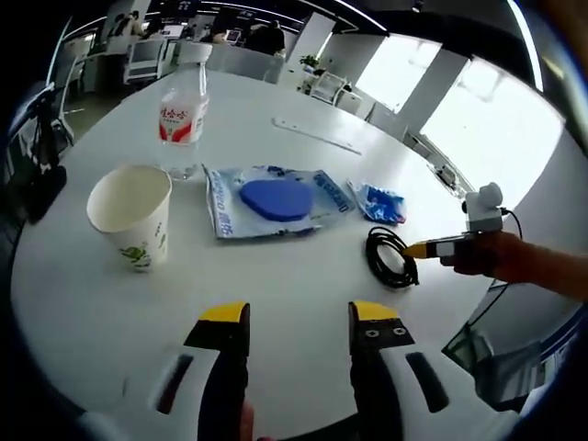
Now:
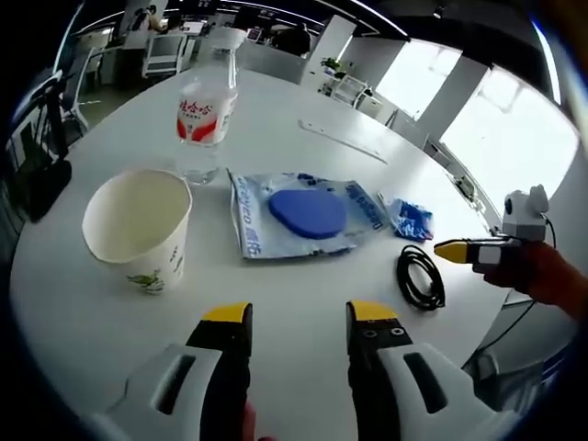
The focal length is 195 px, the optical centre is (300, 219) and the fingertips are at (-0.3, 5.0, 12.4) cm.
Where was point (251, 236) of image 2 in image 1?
[224, 220]
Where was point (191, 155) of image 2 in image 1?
[172, 154]
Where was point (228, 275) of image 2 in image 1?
[205, 253]
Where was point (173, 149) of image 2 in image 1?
[156, 149]
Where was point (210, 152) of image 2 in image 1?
[188, 150]
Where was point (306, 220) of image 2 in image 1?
[274, 206]
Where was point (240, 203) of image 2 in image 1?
[214, 193]
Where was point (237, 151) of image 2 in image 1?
[215, 147]
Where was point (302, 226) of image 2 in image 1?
[271, 210]
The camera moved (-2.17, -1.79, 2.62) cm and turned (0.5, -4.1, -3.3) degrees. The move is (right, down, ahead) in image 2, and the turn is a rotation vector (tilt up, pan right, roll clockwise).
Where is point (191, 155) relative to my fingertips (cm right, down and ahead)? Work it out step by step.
Match in image 1: (172, 154)
Lens distortion: too large to triangulate
Depth ~ 16.8 cm
Right of the camera ~ -11.0 cm
Down from the camera ~ -6.5 cm
From the fingertips = (right, down, depth) - fingertips = (-11.0, -6.5, 16.8) - (-0.3, 5.0, 12.4) = (-10.7, -11.5, 4.4) cm
Between the fingers? no
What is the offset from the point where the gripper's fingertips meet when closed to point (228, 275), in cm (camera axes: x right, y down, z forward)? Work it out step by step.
Match in image 1: (205, 253)
Lens distortion: small
Corrected for the turn = (205, 253) rotated by (-0.5, 4.1, 3.3) degrees = (220, 249)
Parallax in y = 249 - 275 = -26 px
Pixels from centre = 249 - 219 = 30 px
Depth = (focal length * move down - pixels from centre * move ahead) / parallax = (195 * (-1.79) - 30 * 2.62) / (-26) = (-349.05 - 78.6) / (-26) = -427.65 / (-26) = 16.4 cm
Right of the camera ~ -6.6 cm
Down from the camera ~ 5.1 cm
From the fingertips = (right, down, depth) - fingertips = (-6.6, 5.1, 16.4) - (-0.3, 5.0, 12.4) = (-6.3, 0.1, 4.0) cm
Between the fingers? no
